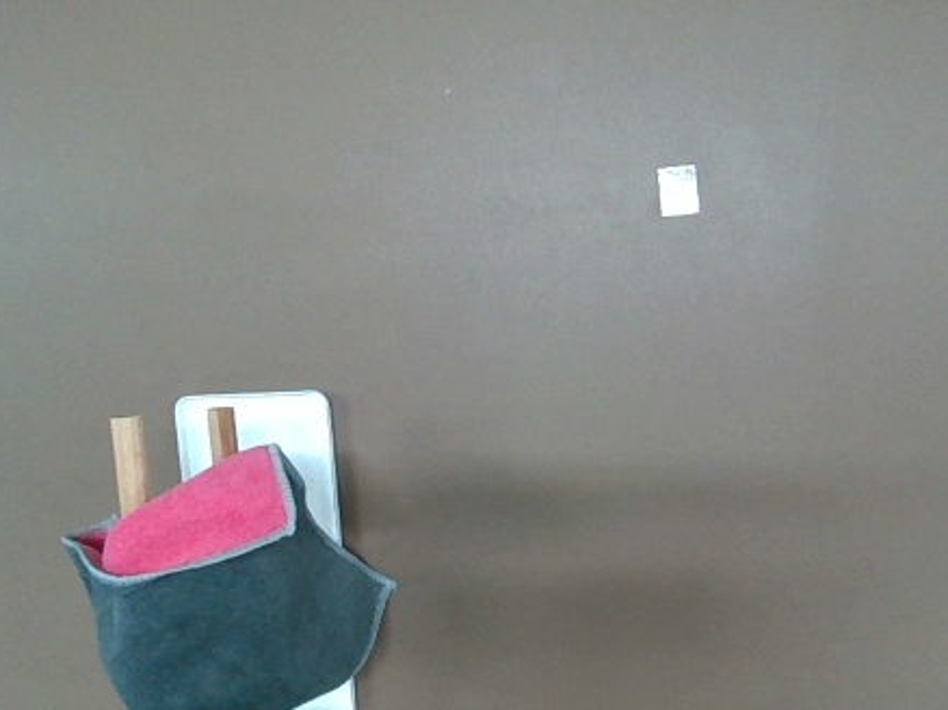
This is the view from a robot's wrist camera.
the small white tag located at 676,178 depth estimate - 53.8 centimeters
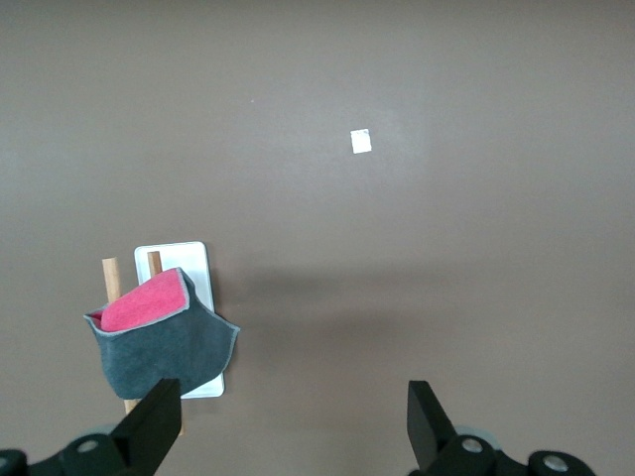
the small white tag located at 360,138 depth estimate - 53.6 centimeters
